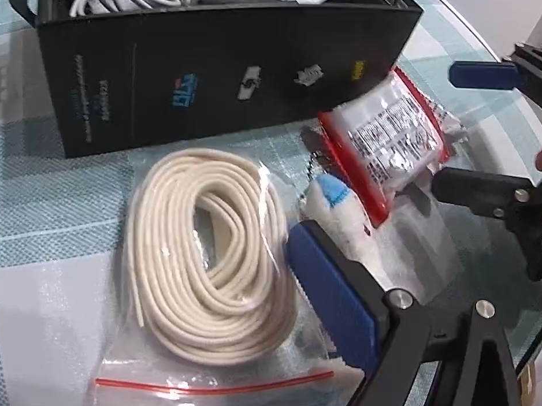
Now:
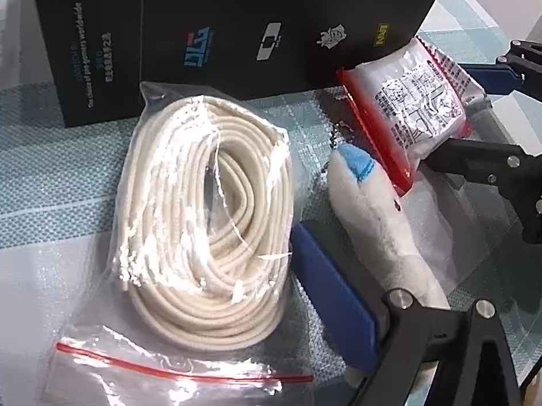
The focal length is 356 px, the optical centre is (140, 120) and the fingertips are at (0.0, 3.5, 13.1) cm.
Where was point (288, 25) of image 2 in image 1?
[267, 68]
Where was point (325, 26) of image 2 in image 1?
[302, 65]
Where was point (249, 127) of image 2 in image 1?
[236, 171]
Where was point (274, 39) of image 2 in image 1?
[254, 81]
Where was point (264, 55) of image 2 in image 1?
[245, 95]
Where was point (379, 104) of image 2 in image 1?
[355, 145]
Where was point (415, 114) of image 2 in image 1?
[390, 150]
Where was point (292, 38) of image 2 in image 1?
[271, 78]
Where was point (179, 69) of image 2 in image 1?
[168, 108]
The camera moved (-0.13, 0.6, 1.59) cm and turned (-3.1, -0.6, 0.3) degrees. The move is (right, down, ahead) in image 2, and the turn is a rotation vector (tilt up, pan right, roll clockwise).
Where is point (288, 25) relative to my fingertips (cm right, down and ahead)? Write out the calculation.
In image 1: (267, 68)
Lens distortion: too large to triangulate
Depth by eye ~ 11.8 cm
Right of the camera ~ 5.4 cm
Down from the camera ~ -3.4 cm
Offset = (right, down, depth) - fingertips = (5.4, -3.4, 11.8) - (0.0, 3.5, 13.1) = (5.4, -6.9, -1.3) cm
If I closed now, would that point be between the fingertips? no
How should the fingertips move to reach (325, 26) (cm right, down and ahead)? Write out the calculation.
In image 1: (302, 65)
Lens distortion: too large to triangulate
Depth by eye ~ 12.2 cm
Right of the camera ~ 7.2 cm
Down from the camera ~ -3.7 cm
Offset = (right, down, depth) - fingertips = (7.2, -3.7, 12.2) - (0.0, 3.5, 13.1) = (7.2, -7.2, -0.9) cm
If I closed now, would that point be between the fingertips? no
